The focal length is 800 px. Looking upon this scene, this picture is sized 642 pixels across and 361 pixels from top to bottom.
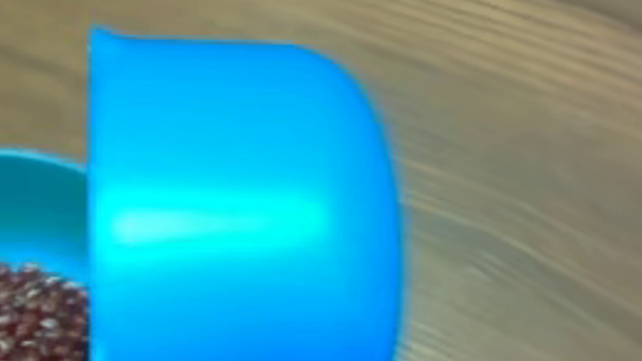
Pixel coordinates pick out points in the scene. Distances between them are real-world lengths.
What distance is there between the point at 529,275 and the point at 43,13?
275 millimetres

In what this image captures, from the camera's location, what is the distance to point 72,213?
28.4 cm

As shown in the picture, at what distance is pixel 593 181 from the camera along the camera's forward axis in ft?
1.429

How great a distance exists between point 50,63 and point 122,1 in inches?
2.11

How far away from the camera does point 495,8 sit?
0.472 metres

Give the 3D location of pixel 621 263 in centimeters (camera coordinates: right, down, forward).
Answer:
(13.7, 4.0, 41.8)

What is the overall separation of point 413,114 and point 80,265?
0.652 feet

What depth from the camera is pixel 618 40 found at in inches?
18.84

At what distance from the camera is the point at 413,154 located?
420 millimetres

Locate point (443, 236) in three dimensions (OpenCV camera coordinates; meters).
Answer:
(0.055, 0.027, 0.404)

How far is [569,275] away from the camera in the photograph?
1.343 ft

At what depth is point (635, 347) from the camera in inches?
15.76

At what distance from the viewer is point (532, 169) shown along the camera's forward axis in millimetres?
431

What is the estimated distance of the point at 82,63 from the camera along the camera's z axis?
15.88 inches

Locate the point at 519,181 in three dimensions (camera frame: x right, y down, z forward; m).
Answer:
(0.094, 0.002, 0.427)

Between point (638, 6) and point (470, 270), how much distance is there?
0.625 feet
